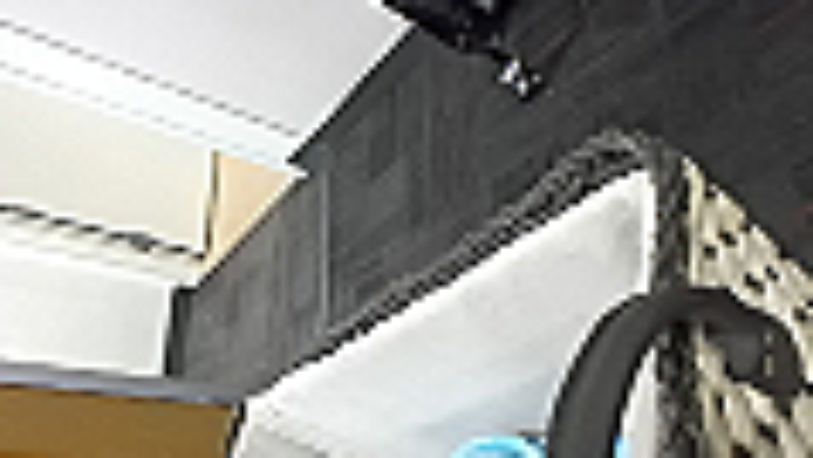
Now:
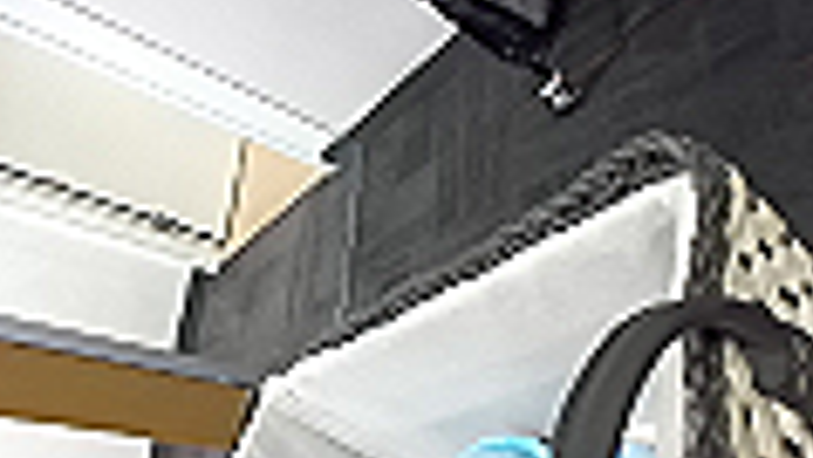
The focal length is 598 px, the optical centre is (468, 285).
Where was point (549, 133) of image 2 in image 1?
[514, 120]
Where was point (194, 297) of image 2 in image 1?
[180, 312]
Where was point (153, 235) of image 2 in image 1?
[133, 256]
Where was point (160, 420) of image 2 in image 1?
[150, 447]
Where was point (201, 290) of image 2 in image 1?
[187, 304]
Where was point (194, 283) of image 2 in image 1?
[179, 299]
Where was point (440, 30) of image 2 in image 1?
[392, 23]
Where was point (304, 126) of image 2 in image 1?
[270, 133]
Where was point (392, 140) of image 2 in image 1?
[359, 139]
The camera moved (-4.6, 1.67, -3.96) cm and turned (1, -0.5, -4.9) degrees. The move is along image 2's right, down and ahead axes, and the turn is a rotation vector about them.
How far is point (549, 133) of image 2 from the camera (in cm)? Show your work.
In image 1: (514, 120)
Lens distortion: small
With the camera's turn undone = (514, 120) rotated by (-1, 0.5, 4.9) degrees = (532, 136)
Shift in x = 532 - 549 = -17 px
Pixels from centre = 532 - 468 = 64 px
Depth = (focal length * move right - pixels from centre * move ahead) / shift = (598 * (-4.6) - 64 * (-3.96)) / (-17) = (-2750.8 - (-253.44)) / (-17) = -2497.36 / (-17) = 146.9 cm
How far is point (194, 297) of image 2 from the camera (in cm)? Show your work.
In image 1: (180, 312)
Lens distortion: small
With the camera's turn undone = (180, 312) rotated by (-1, 0.5, 4.9) degrees = (185, 298)
Shift in x = 185 - 194 = -9 px, too small to triangulate
Estimated depth: about 327.6 cm
